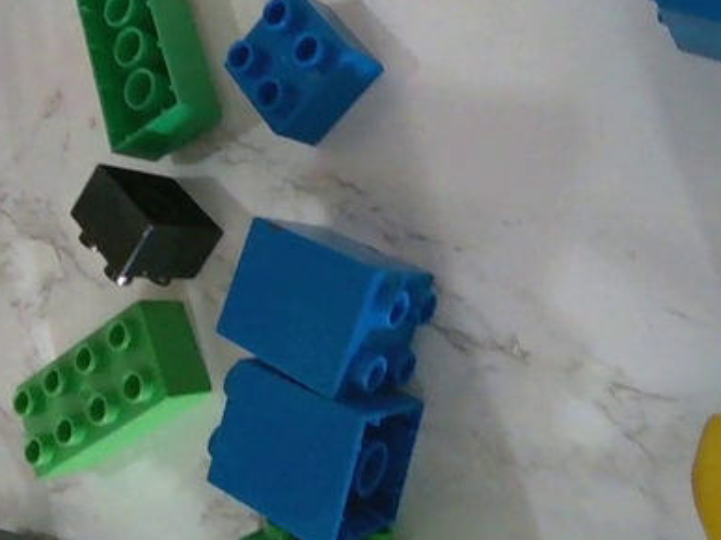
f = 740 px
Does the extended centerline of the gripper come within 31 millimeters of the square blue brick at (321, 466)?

No

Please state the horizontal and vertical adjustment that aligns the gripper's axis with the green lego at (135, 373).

6 centimeters left, 7 centimeters down

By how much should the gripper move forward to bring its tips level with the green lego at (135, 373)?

10 centimeters

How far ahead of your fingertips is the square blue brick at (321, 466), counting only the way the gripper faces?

5 centimeters

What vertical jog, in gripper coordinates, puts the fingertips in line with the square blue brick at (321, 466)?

6 centimeters down

